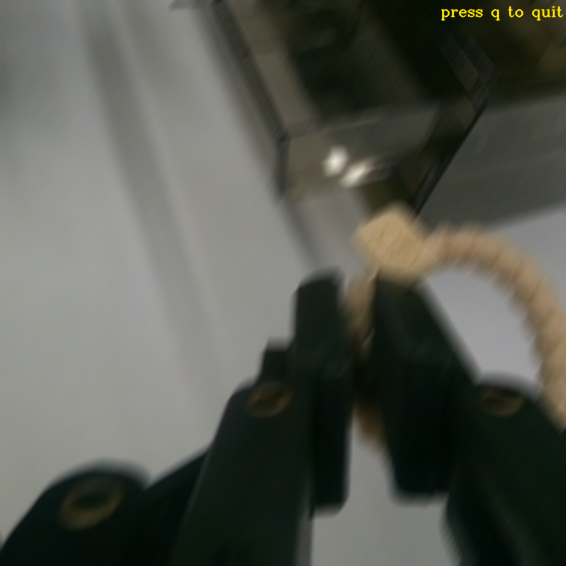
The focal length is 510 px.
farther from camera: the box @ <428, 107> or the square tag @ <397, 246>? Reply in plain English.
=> Between the box @ <428, 107> and the square tag @ <397, 246>, the greater distance from the camera belongs to the box.
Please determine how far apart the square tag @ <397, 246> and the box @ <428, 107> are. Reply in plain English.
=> The direct distance between the square tag @ <397, 246> and the box @ <428, 107> works out to 10.8 cm.
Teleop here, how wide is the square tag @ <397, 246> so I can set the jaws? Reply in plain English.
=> The square tag @ <397, 246> is roughly 1.4 cm across.
